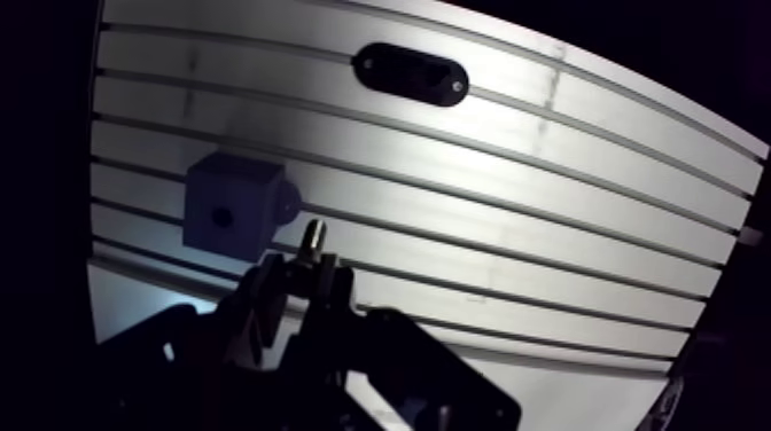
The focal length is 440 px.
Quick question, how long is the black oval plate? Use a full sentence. The span of the black oval plate along its longest direction is 4.2 in.
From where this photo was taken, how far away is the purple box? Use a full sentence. Judging by eye, the purple box is 14.2 in from the camera.
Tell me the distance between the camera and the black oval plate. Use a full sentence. Along the camera's viewing axis, the black oval plate is 14.8 in out.
